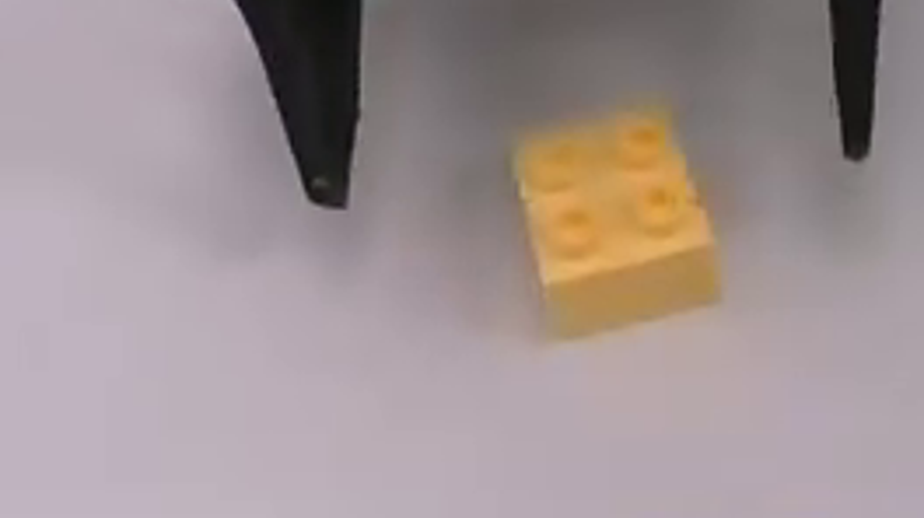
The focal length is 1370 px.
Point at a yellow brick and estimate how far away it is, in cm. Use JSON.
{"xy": [617, 218], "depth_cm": 25.1}
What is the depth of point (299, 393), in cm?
26.1
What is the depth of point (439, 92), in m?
0.307
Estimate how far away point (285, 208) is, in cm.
29.3
